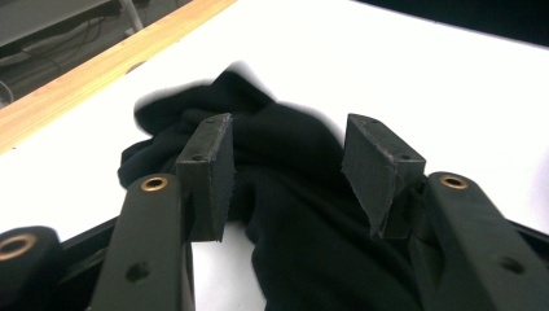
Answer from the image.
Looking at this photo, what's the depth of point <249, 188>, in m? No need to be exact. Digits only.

0.16

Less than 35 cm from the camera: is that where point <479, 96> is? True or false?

true

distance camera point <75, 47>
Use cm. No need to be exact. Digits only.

149

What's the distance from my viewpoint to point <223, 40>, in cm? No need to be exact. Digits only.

34

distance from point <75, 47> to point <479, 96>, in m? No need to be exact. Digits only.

1.84

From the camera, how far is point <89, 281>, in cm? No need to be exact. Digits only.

6

